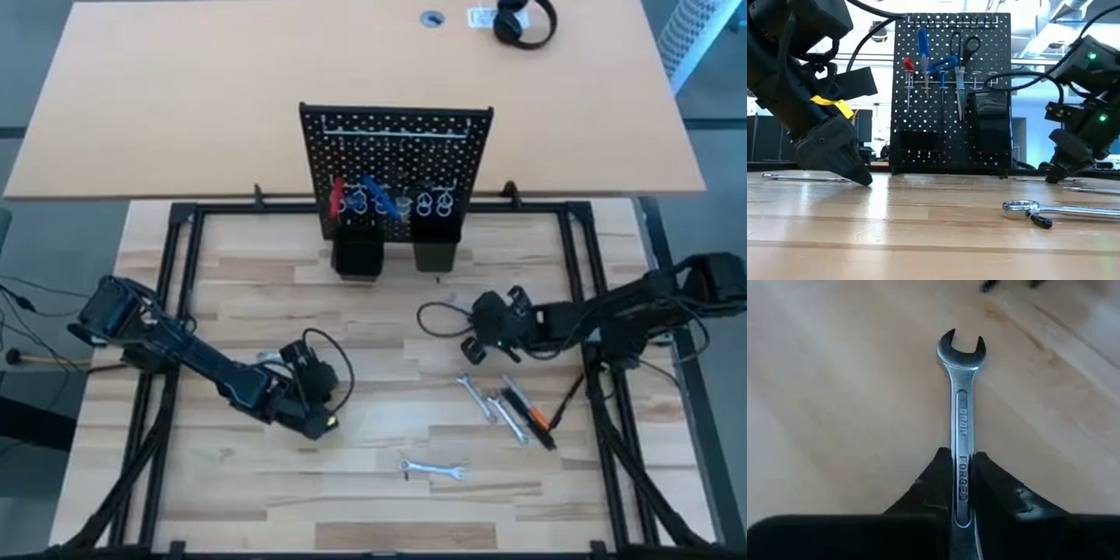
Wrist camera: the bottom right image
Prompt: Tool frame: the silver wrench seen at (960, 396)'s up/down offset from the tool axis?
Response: 1.1 inches up

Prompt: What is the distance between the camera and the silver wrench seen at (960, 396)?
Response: approximately 4.2 inches

